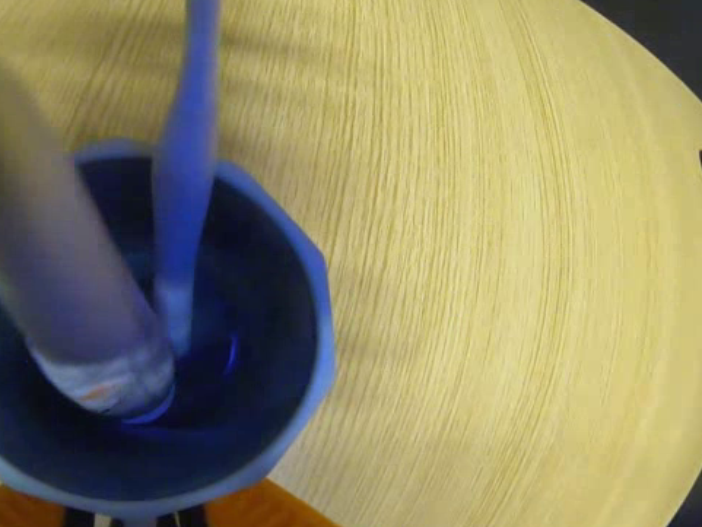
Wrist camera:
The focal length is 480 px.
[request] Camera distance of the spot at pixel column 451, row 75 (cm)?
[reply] About 23.0 cm
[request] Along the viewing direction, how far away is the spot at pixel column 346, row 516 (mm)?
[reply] About 177 mm
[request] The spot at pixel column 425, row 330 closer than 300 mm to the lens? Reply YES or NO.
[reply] YES
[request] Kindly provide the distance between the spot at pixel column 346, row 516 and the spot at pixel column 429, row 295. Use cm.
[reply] About 10.9 cm
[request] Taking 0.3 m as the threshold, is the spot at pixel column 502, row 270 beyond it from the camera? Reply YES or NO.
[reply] NO
